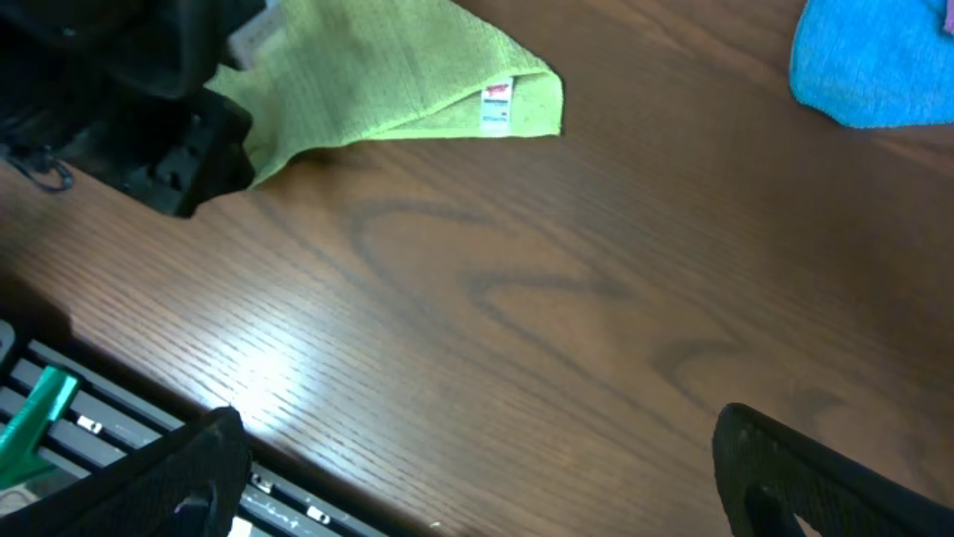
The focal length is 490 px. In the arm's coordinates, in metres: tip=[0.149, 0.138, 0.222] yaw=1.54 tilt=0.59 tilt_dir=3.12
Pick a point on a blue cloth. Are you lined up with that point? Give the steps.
Blue cloth: pixel (872, 51)
Where the gripper would land: (476, 373)
Gap right in the image ~ 0.286 m
Gap up in the image ~ 0.230 m
Image right, in the arm's axes = (cos(yaw), sin(yaw)) = (cos(1.54), sin(1.54)) = (0.031, 1.000)
Image up, in the arm's axes = (-sin(yaw), cos(yaw)) = (-1.000, 0.031)
Move = gap right * image right + gap up * image up = 0.286 * (0.031, 1.000) + 0.230 * (-1.000, 0.031) = (-0.221, 0.293) m
New position = tip + move = (0.149, 0.138) + (-0.221, 0.293) = (-0.072, 0.431) m
Length of the move = sqrt((-0.221)**2 + 0.293**2) = 0.367 m
Lined up (within 0.02 m)? 0.367 >= 0.02, so no
